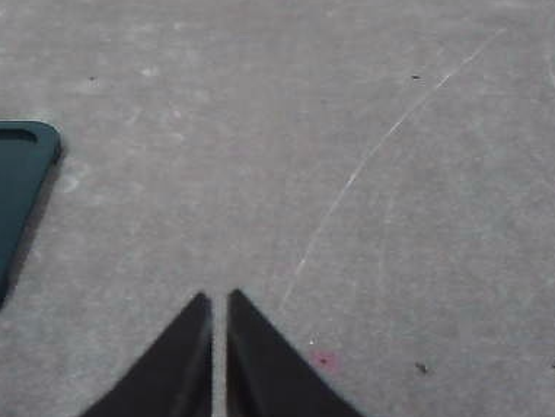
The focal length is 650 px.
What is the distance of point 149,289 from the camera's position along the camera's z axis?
286 millimetres

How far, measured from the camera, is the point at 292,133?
1.292 feet

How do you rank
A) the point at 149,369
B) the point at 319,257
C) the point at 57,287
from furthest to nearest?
the point at 319,257 → the point at 57,287 → the point at 149,369

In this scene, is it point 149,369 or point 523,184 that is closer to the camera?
point 149,369

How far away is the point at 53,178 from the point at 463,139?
0.776 ft

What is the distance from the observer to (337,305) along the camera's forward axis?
0.285 metres

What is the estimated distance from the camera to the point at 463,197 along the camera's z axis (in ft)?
1.150

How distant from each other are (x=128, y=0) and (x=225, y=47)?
0.131m

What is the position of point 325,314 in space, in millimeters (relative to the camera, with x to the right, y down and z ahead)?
(20, 44, 280)

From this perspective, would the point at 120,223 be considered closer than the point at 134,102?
Yes

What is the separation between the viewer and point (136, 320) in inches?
10.70

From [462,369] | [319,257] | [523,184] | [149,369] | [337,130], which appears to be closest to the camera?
[149,369]

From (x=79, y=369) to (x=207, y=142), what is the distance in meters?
0.168

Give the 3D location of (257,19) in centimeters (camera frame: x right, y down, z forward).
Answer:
(-1.6, -15.6, 53.2)

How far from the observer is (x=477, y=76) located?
1.517 ft

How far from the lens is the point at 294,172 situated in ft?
1.182

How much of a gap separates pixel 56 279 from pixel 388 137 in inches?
8.20

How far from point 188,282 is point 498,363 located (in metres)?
0.128

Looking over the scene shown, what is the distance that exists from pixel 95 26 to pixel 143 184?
0.731 ft

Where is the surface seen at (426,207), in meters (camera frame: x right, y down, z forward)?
(0.075, -0.001, 0.342)

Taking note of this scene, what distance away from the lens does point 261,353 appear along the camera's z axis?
0.098 meters

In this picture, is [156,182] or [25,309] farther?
[156,182]

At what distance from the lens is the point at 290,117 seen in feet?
1.339
